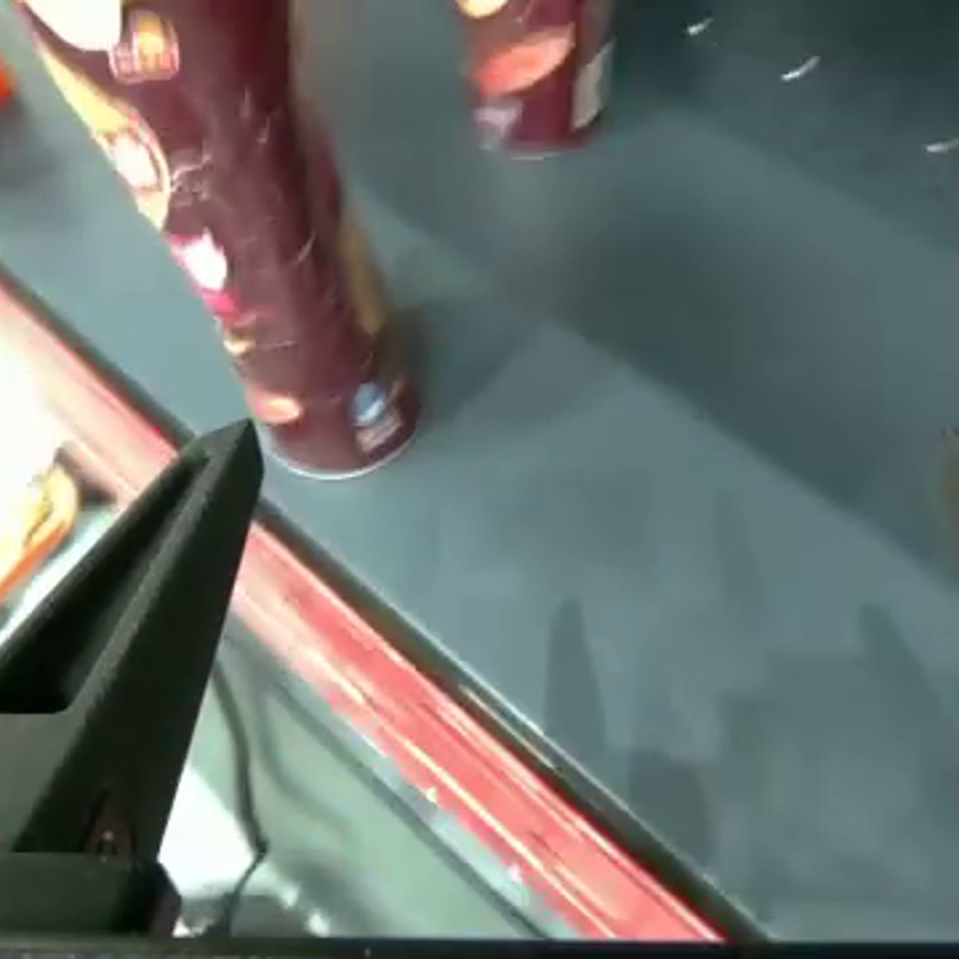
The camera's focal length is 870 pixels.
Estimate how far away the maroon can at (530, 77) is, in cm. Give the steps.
Physical span ≈ 6.3 cm
Opposite edges: (470, 77), (608, 77)
Apparent span = 608 - 470 = 138 px
Distance = focal length * physical span / apparent span = 870 * 6.3 / 138 = 39.7 cm
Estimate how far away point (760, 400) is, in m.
0.37
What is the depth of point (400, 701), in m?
0.32
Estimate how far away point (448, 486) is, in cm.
34.8
